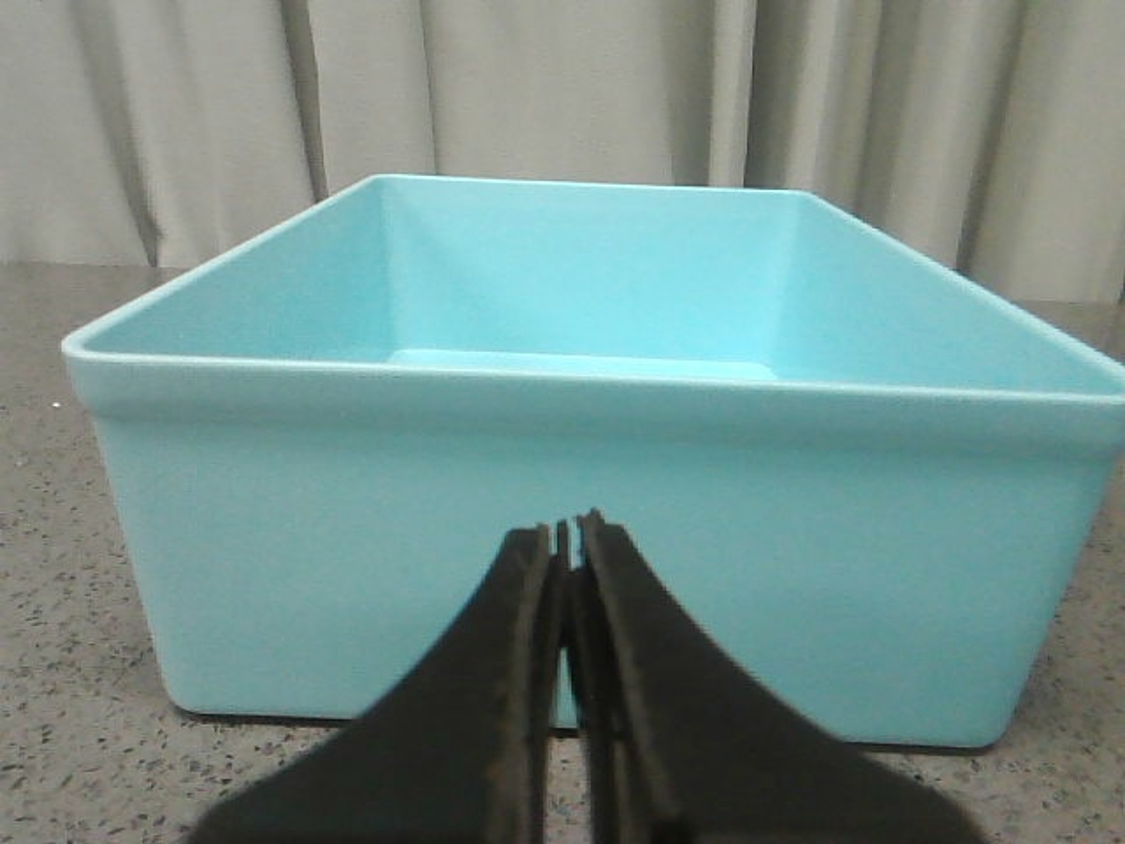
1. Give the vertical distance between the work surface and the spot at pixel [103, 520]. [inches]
Its height is 0.0 inches.
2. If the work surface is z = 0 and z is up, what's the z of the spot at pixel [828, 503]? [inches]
Its height is 3.0 inches.
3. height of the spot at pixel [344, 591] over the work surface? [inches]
Its height is 1.7 inches.
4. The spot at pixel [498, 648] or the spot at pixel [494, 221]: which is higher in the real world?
The spot at pixel [498, 648] is higher.
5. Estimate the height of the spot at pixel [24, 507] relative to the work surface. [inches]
It's 0.0 inches up.
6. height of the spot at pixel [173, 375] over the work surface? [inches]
Its height is 3.9 inches.
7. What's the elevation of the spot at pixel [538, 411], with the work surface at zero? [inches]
It's 3.7 inches up.
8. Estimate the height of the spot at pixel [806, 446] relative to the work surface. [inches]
It's 3.5 inches up.
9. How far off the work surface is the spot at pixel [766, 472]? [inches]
It's 3.2 inches up.
